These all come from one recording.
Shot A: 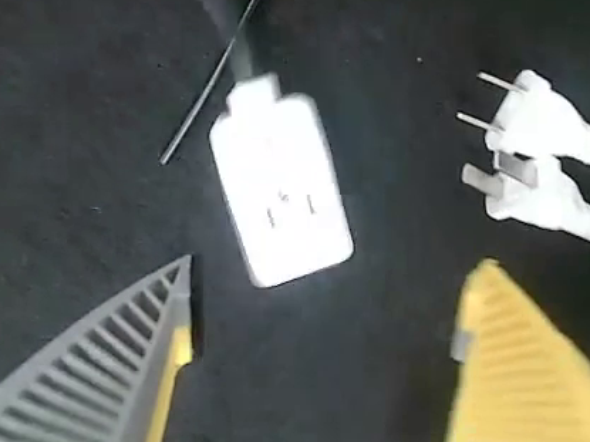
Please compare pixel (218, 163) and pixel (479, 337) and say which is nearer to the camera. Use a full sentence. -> Comparing how far pixel (218, 163) and pixel (479, 337) are from the camera, the nearer is pixel (479, 337).
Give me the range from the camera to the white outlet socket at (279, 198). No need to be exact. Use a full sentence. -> Measured from the camera, the white outlet socket at (279, 198) is 0.19m away.
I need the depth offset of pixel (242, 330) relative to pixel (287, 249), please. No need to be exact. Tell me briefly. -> The range offset of pixel (242, 330) beyond pixel (287, 249) is 0.04m.
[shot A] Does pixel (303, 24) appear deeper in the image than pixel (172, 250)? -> No.
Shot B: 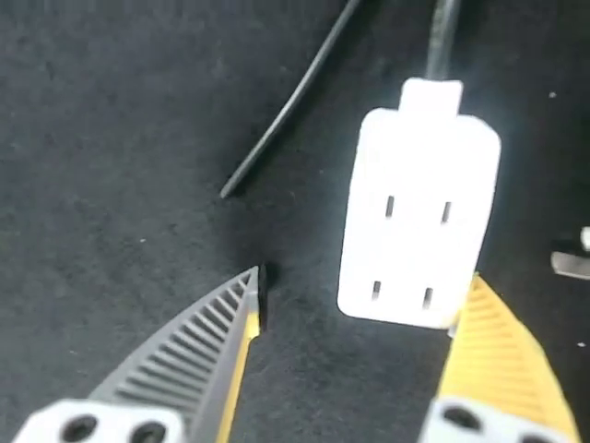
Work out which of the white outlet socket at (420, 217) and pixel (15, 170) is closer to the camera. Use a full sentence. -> Of the two, the white outlet socket at (420, 217) and pixel (15, 170), the one nearest the camera is the white outlet socket at (420, 217).
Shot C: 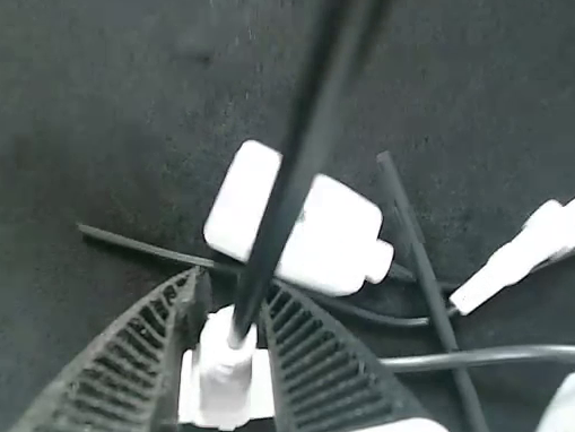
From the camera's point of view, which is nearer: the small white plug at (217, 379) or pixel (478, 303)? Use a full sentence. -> Depth-wise, of the small white plug at (217, 379) and pixel (478, 303), the nearer is the small white plug at (217, 379).
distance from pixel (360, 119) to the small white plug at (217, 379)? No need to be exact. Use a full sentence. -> Measured in 3D, the distance from pixel (360, 119) to the small white plug at (217, 379) is 0.11m.
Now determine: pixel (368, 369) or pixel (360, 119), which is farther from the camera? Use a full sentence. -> Out of pixel (368, 369) and pixel (360, 119), the one further from the camera is pixel (360, 119).
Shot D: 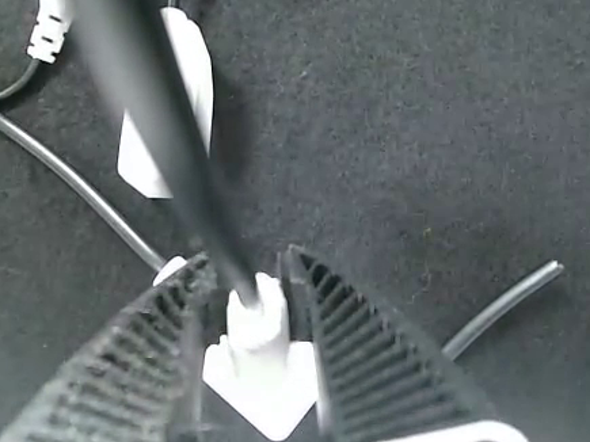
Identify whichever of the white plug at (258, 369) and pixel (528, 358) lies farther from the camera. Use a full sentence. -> Of the white plug at (258, 369) and pixel (528, 358), the one with the larger depth is pixel (528, 358).
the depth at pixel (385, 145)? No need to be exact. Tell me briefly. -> The depth at pixel (385, 145) is 0.19m.
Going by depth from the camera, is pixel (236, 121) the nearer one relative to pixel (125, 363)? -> No.
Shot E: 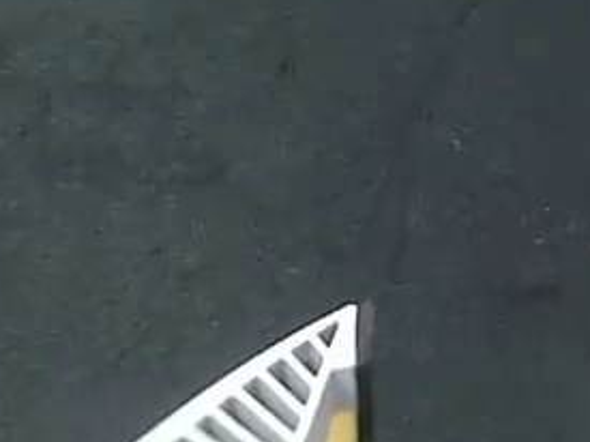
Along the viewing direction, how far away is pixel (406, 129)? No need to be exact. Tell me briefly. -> From the lens, pixel (406, 129) is about 0.31m away.
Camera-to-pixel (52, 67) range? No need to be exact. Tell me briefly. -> From the viewpoint of this photo, pixel (52, 67) is 0.33m away.
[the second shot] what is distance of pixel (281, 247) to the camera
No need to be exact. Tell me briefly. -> The range from the camera to pixel (281, 247) is 0.12m.
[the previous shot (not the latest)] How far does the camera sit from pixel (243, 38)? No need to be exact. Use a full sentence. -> From where the picture was taken, pixel (243, 38) is about 0.20m away.
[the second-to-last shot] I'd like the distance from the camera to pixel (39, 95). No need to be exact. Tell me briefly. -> The camera sees pixel (39, 95) at a depth of 0.20m.
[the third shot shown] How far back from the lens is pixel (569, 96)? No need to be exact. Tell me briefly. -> The camera is separated from pixel (569, 96) by 0.19m.
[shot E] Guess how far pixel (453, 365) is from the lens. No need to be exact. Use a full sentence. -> From the look of it, pixel (453, 365) is 0.27m from the camera.
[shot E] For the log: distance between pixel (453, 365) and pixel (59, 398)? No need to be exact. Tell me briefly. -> Going straight from pixel (453, 365) to pixel (59, 398) covers 0.11m.
